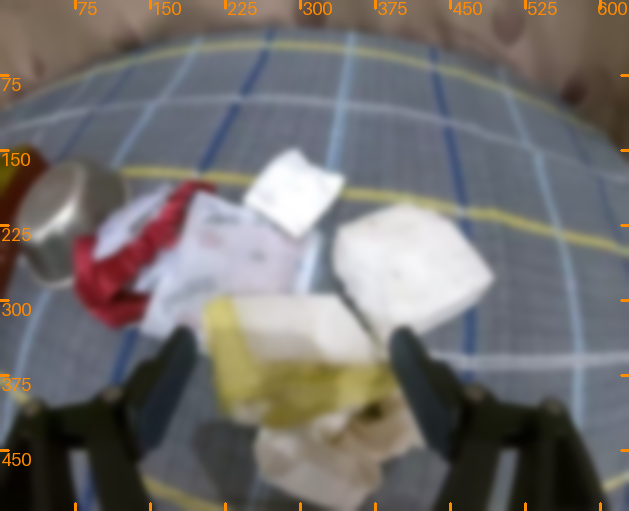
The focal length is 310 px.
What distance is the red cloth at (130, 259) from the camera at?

I'd estimate 0.156 m.

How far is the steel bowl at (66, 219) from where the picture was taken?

It's 0.167 m away.

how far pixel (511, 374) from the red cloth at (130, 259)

Close to 0.243 m.

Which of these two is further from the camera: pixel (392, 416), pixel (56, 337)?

Probably pixel (56, 337).

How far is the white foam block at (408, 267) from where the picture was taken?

That's 0.155 m.

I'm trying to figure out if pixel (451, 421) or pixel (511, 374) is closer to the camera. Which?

Pixel (451, 421).

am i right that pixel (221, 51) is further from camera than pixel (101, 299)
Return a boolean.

true

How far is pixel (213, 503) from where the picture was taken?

0.120 m.

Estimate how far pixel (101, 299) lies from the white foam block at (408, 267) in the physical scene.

Close to 0.169 m.

